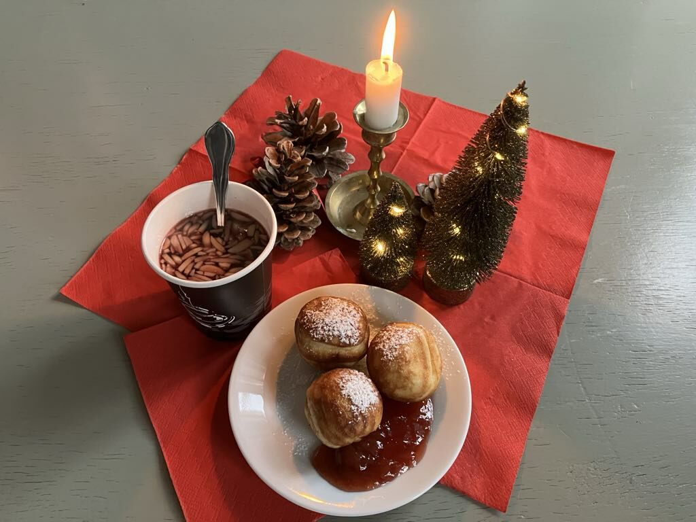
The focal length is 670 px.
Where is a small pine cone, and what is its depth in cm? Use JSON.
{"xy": [289, 192], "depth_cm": 50.4}
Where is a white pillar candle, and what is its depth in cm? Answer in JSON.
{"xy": [383, 82], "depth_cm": 44.8}
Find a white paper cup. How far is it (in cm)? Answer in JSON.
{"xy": [230, 291], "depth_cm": 42.0}
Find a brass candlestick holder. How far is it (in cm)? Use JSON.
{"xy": [365, 183], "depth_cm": 55.7}
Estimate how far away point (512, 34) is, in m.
0.708
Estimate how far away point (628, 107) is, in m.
0.636
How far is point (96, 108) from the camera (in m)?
0.620
